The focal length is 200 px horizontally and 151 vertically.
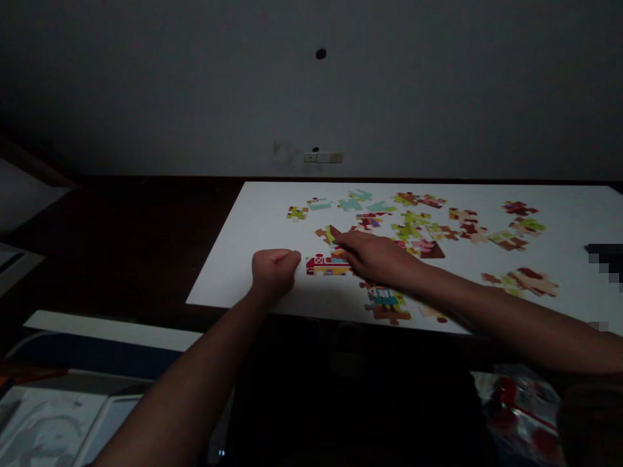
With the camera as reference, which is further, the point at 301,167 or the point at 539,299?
the point at 301,167

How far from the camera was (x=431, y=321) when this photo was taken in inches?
13.51

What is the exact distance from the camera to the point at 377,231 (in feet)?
1.505

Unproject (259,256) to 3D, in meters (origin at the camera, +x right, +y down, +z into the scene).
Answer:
(-0.083, 0.047, 0.305)

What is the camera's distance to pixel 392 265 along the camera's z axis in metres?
0.327

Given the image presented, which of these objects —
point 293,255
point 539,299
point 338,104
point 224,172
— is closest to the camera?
point 293,255

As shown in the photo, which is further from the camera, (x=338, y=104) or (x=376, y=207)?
(x=338, y=104)

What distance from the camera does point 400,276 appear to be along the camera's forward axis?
322mm

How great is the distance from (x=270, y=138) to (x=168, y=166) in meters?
0.773

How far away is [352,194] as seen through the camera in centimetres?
53.9

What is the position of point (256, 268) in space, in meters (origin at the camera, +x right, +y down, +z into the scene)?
(-0.087, 0.072, 0.301)

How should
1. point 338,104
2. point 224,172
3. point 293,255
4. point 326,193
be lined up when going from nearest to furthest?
1. point 293,255
2. point 326,193
3. point 338,104
4. point 224,172

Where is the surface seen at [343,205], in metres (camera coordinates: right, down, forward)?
(0.075, -0.090, 0.512)

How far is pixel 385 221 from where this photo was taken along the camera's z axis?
1.568 ft

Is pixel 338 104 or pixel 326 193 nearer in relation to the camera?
pixel 326 193

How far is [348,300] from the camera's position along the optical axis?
1.167 ft

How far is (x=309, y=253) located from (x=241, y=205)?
24.5cm

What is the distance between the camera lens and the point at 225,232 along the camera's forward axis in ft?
1.450

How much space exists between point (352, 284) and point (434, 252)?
186mm

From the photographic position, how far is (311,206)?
0.505 meters

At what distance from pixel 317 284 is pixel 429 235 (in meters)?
0.270

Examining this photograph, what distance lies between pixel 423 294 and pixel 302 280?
0.184 m

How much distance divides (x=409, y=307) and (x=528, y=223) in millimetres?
372
